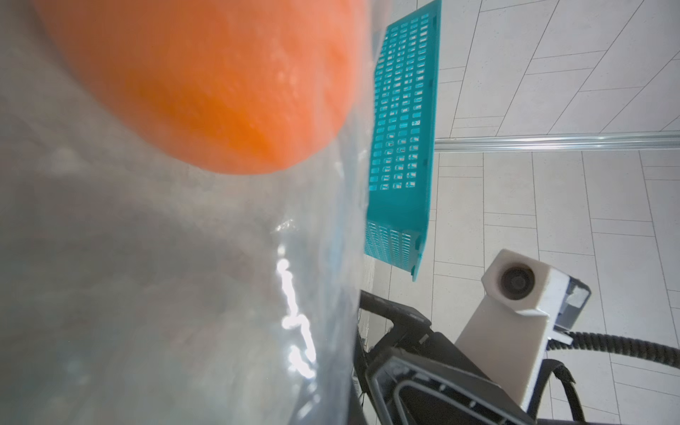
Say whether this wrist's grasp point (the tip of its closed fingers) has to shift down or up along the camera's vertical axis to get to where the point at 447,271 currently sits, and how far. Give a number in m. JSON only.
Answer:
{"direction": "down", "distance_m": 0.084}

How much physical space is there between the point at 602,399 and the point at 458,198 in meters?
0.533

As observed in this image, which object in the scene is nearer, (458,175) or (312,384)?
(312,384)

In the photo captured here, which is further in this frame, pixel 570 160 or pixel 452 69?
pixel 570 160

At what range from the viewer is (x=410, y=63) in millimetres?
295

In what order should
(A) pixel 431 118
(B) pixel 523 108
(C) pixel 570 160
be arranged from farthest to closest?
(C) pixel 570 160
(B) pixel 523 108
(A) pixel 431 118

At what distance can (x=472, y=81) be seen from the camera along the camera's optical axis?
60.6 cm

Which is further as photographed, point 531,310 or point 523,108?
point 523,108

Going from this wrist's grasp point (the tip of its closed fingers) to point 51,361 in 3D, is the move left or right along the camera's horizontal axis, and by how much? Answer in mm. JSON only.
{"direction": "left", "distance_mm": 79}

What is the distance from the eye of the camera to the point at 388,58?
320mm

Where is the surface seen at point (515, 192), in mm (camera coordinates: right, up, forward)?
(560, 87, 712)

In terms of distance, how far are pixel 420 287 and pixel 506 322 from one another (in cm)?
57.0

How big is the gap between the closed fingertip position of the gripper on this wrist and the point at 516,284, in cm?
15.0

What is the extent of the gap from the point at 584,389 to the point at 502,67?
72.0 centimetres

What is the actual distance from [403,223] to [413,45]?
22.3 cm

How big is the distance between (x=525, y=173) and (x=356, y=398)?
2.943ft

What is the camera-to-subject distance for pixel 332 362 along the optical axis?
84 mm

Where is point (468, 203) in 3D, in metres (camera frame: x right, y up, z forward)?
(0.430, 0.056, 0.738)

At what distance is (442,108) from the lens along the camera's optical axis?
696mm

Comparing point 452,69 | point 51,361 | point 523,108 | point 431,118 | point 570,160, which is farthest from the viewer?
point 570,160

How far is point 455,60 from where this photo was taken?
56.9 cm

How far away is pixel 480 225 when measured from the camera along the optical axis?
0.713m

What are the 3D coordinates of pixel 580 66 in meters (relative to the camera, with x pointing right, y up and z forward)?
(0.551, 0.324, 0.523)

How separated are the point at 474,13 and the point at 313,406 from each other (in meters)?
0.677

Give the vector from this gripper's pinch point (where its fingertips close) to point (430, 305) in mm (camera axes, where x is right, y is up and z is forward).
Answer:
(291, -173, 588)

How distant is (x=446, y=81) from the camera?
2.034 ft

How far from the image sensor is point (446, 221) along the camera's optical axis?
0.741 meters
